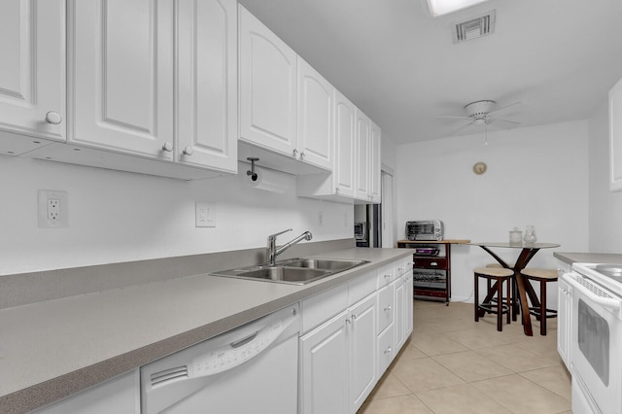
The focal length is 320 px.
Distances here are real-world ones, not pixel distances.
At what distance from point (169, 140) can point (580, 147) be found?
489cm

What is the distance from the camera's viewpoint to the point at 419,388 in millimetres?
2246

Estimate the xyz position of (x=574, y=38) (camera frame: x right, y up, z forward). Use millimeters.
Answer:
(1767, 1129, 2172)

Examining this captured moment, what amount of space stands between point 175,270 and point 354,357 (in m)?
1.04

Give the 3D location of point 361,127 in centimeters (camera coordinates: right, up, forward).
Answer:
(43, 68, 277)

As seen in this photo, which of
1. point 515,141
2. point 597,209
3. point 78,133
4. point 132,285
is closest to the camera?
point 78,133

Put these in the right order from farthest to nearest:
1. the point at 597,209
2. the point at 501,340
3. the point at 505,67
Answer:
1. the point at 597,209
2. the point at 501,340
3. the point at 505,67

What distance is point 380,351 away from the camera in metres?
2.18

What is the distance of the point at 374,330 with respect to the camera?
81.7 inches

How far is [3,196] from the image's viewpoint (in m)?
0.97

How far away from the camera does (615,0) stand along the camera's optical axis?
1.80 m

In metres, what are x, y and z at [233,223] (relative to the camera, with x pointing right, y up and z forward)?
(-0.43, -0.09, 1.81)

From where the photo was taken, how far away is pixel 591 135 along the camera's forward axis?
12.7 ft

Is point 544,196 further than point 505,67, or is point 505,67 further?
point 544,196

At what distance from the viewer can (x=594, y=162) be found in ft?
12.4

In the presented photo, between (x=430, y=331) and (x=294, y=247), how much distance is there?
199 cm

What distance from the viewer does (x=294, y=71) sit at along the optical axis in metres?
1.82

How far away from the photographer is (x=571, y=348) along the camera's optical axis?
2037mm

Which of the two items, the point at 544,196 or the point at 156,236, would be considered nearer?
the point at 156,236

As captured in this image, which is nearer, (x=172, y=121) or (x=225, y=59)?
(x=172, y=121)

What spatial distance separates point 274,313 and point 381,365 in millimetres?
1424

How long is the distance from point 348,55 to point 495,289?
3060 mm

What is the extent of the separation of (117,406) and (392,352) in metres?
2.18
